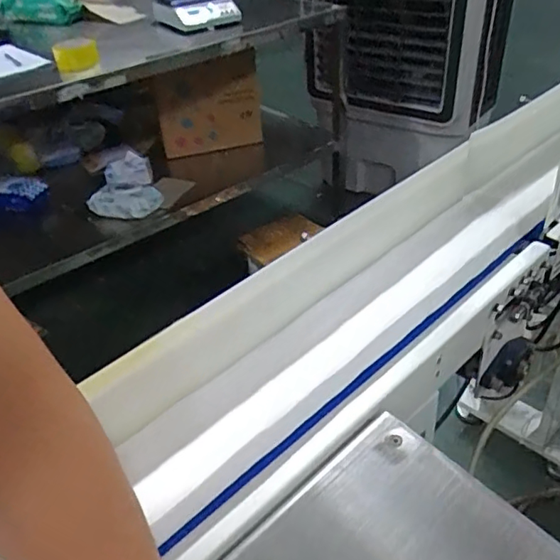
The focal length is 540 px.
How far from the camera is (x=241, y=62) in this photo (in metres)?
1.685

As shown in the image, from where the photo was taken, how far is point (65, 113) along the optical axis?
1810 millimetres

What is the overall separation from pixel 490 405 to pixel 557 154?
732mm

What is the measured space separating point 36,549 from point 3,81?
135.4 centimetres

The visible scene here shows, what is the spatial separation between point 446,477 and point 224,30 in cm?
138.9

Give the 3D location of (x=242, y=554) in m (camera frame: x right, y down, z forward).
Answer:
(-0.029, 0.214, 0.422)

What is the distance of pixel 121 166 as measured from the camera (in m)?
1.631

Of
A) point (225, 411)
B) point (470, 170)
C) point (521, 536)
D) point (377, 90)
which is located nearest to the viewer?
point (521, 536)

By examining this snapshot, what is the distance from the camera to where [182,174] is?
177.5cm

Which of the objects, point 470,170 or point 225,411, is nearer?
point 225,411

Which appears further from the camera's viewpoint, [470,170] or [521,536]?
[470,170]

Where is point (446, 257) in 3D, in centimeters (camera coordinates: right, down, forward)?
(20.2, -2.7, 65.6)

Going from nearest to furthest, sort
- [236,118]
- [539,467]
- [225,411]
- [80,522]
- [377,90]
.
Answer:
[80,522], [225,411], [539,467], [236,118], [377,90]

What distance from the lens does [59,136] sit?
5.987ft

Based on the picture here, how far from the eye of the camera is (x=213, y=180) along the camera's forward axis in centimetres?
178.2

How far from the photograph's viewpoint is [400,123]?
197.9cm

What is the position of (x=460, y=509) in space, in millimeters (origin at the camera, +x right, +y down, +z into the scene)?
(150, 191, 449)

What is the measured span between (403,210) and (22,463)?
50.9cm

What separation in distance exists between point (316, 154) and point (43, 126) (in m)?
0.963

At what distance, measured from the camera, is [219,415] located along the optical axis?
0.502m

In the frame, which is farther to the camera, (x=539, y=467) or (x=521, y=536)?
(x=539, y=467)

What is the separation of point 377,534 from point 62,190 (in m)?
1.599

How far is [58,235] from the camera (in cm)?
174.4
